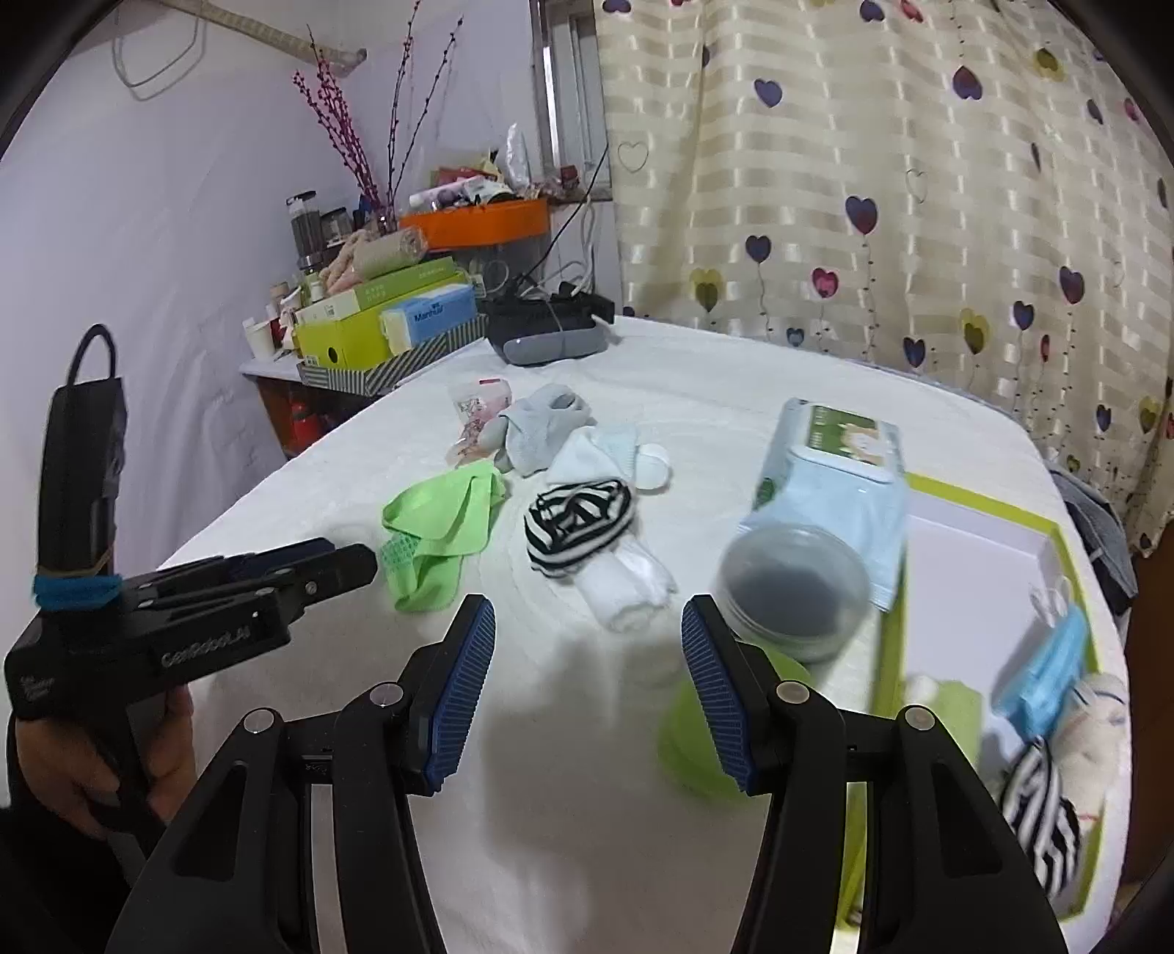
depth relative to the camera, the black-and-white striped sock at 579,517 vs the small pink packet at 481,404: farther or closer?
closer

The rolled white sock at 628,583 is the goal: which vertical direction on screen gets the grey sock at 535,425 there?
down

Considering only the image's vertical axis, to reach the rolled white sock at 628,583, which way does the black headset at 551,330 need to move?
down

